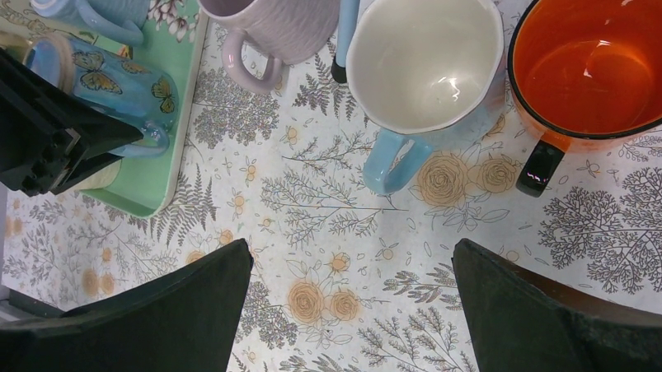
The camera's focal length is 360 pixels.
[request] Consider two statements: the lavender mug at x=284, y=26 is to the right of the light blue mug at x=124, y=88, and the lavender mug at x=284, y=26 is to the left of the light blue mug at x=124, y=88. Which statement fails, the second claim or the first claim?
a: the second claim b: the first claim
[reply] a
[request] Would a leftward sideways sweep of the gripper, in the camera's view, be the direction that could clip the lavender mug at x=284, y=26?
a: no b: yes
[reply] b
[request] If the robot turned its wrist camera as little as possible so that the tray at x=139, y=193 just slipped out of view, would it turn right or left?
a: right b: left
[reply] a
